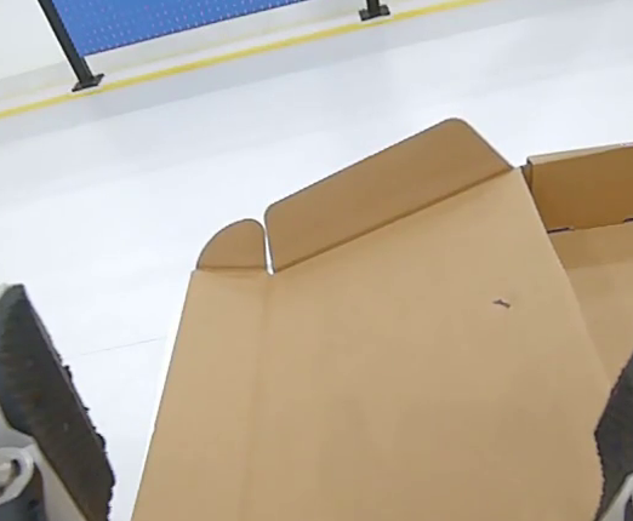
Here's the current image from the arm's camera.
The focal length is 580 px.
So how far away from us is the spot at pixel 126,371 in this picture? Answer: Maybe 1.287 m.
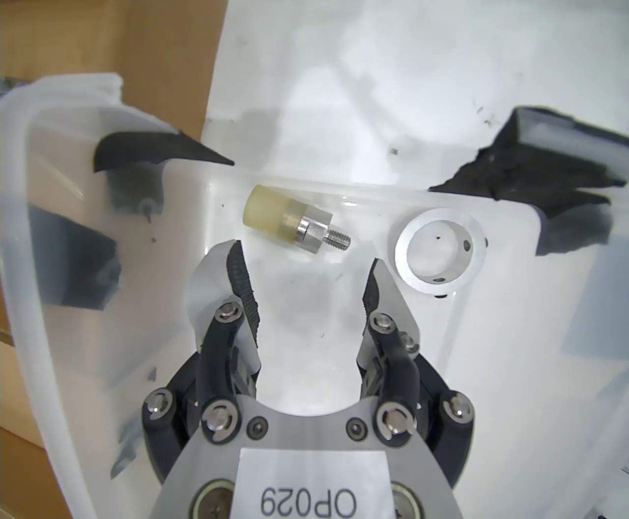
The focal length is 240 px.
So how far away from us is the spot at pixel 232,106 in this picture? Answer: Maybe 0.138 m.
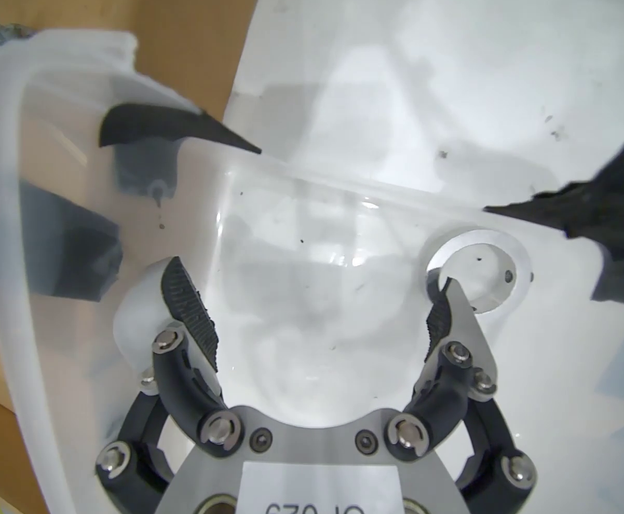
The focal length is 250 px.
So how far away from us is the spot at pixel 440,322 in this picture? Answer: Maybe 0.100 m.
